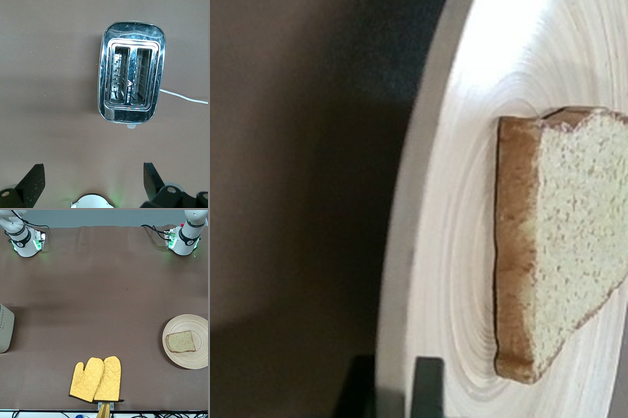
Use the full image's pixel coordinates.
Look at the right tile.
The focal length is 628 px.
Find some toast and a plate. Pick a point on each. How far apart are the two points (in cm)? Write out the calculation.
Toast: at (570, 233), depth ≈ 28.5 cm
Plate: at (547, 29), depth ≈ 27.1 cm
Gap in the image plane ≈ 9.0 cm
Depth gap = 28.5 - 27.1 = 1.4 cm
Total distance = √(gap in the image plane² + depth gap²) = √(9.0² + 1.4²) = 9.1 cm
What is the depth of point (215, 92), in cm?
16.9
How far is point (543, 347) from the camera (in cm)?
27.3
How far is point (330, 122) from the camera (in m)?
0.207
